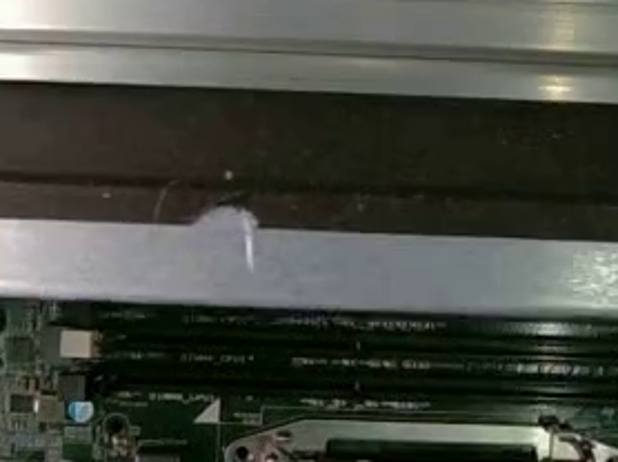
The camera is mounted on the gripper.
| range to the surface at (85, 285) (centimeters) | 7.5 |
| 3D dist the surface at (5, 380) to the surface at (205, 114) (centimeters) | 16.7 |
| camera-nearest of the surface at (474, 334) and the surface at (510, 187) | surface at (510, 187) |
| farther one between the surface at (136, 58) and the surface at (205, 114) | surface at (136, 58) |
